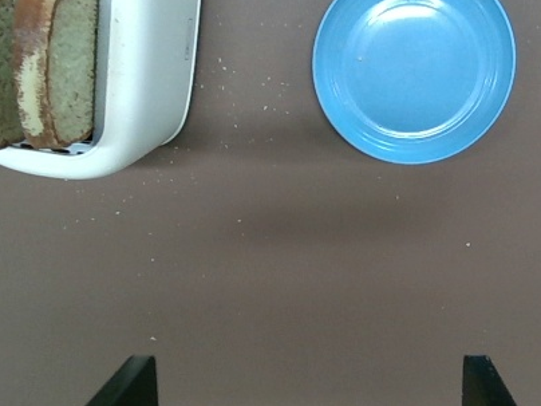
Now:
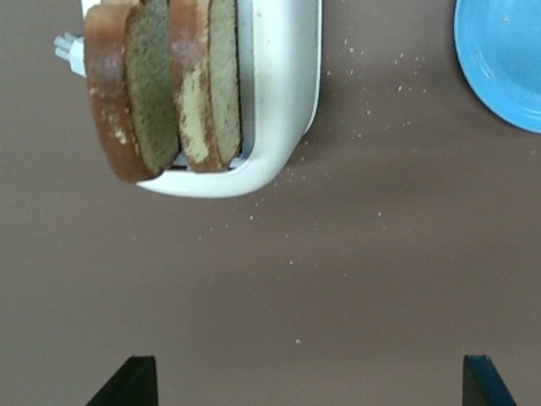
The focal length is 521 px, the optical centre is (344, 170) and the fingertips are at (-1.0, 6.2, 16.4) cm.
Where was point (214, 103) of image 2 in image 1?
[54, 86]
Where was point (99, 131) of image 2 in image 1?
out of view
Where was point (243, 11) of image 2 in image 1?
[103, 15]
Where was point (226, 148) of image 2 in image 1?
[68, 129]
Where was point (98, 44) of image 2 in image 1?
out of view
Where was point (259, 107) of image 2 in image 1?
[109, 100]
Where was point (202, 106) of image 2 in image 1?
[39, 86]
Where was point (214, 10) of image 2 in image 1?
[64, 8]
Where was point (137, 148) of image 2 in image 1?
out of view
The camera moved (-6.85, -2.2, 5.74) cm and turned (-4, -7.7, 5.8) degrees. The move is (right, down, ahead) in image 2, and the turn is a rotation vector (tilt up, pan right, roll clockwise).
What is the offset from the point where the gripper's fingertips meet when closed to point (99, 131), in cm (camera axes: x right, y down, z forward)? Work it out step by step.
In image 1: out of view, so can't triangulate
Depth ≈ 25.8 cm
Right of the camera = (x - centre x) · depth / focal length = (99 - 344) · 25.8 / 521 = -12.1 cm
Down from the camera = (y - centre y) · depth / focal length = (131 - 170) · 25.8 / 521 = -1.9 cm
Offset = (right, down, depth) - fingertips = (-12.1, -1.9, 25.8) - (-1.0, 6.2, 16.4) = (-11.1, -8.1, 9.4) cm
If I closed now, would that point be between the fingertips? no
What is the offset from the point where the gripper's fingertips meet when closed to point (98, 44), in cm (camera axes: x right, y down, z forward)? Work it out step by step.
In image 1: out of view, so can't triangulate
Depth ≈ 24.4 cm
Right of the camera = (x - centre x) · depth / focal length = (98 - 344) · 24.4 / 521 = -11.5 cm
Down from the camera = (y - centre y) · depth / focal length = (44 - 170) · 24.4 / 521 = -5.9 cm
Offset = (right, down, depth) - fingertips = (-11.5, -5.9, 24.4) - (-1.0, 6.2, 16.4) = (-10.5, -12.1, 8.0) cm
If I closed now, would that point be between the fingertips? no
